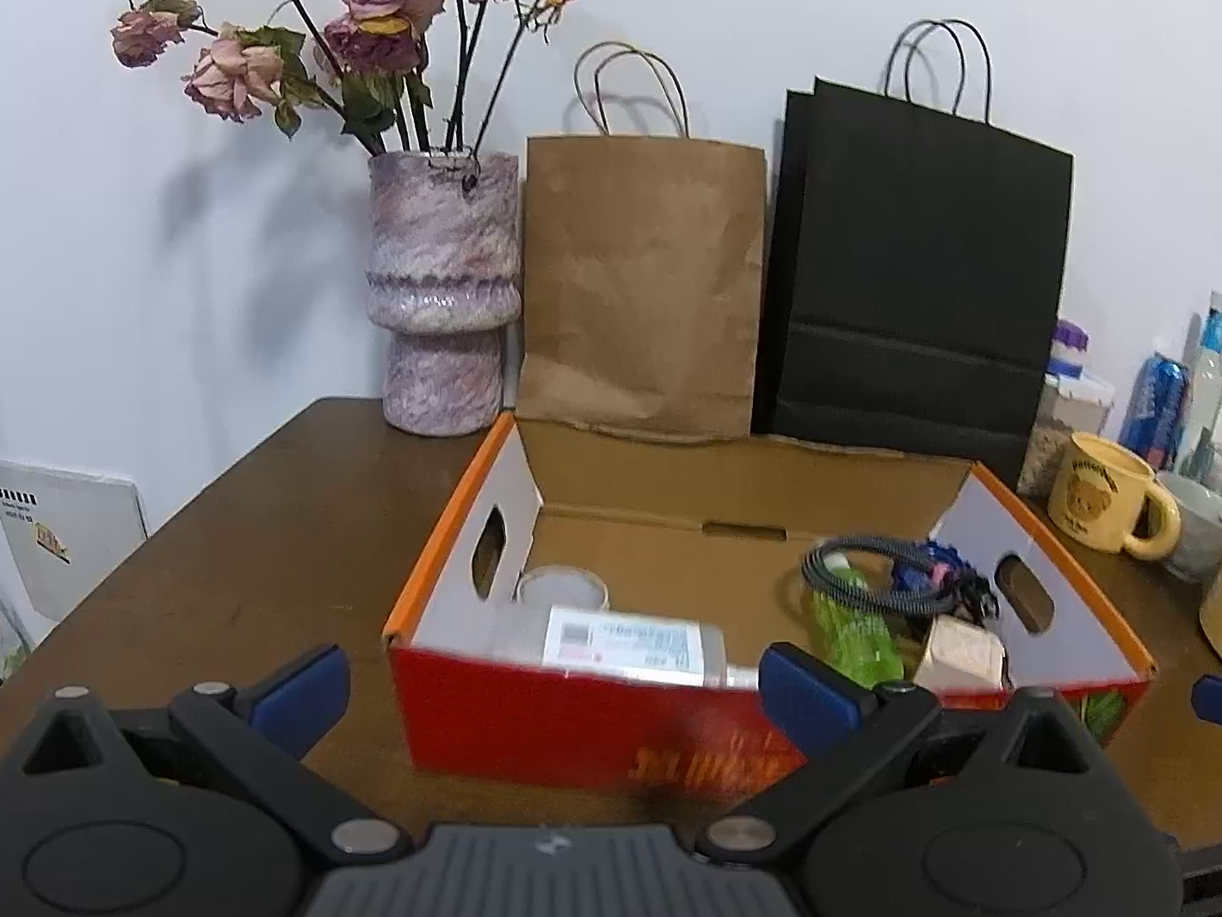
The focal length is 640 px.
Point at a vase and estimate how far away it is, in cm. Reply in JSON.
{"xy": [447, 251], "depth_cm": 46.1}
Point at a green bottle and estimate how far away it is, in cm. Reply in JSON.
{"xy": [858, 644], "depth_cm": 27.2}
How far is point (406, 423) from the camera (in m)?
0.541
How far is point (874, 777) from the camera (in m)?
0.070
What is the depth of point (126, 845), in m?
0.048
